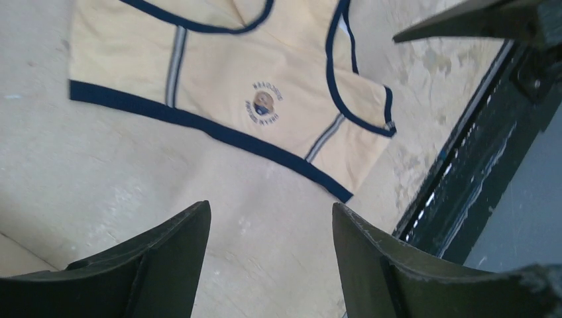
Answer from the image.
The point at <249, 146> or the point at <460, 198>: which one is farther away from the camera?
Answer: the point at <460, 198>
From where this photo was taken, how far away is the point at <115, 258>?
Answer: 0.077 meters
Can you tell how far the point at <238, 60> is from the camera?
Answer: 0.260 meters
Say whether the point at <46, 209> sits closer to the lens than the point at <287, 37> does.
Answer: yes
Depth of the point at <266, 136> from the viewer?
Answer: 0.278 meters
